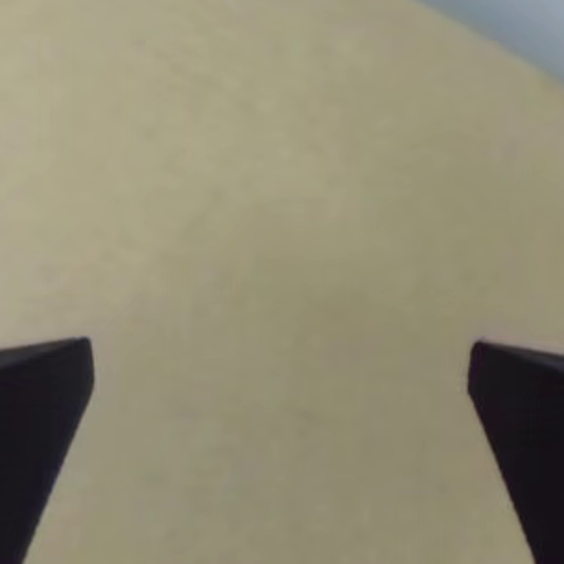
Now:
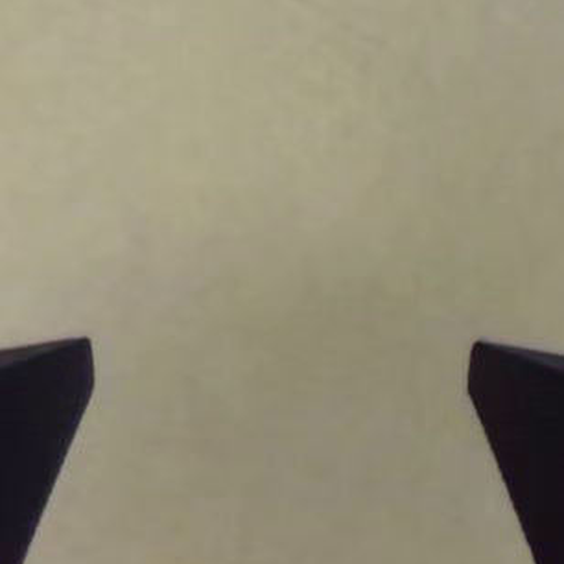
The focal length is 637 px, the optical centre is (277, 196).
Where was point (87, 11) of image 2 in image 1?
out of view
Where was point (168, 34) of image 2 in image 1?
[21, 85]
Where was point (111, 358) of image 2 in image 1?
out of view
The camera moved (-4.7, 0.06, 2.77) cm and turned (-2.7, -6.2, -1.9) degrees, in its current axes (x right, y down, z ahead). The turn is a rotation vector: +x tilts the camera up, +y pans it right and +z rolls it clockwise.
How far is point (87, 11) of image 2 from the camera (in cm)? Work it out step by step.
Match in image 1: out of view, so can't triangulate
Estimated depth ≈ 29.5 cm
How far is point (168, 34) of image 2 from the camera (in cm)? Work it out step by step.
Match in image 1: (21, 85)
Lens distortion: too large to triangulate
Estimated depth ≈ 30.3 cm
